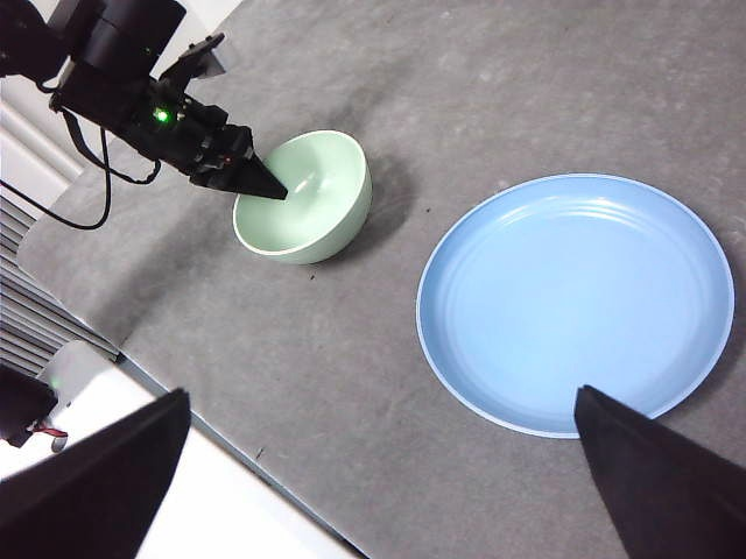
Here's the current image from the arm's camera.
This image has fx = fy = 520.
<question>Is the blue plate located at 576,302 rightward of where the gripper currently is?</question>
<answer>Yes.</answer>
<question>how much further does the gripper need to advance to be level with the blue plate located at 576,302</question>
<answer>9.2 inches.</answer>
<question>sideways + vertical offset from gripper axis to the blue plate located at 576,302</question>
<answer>Right by 5.3 inches; down by 3.0 inches.</answer>
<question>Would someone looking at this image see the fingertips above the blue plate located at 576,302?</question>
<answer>No.</answer>
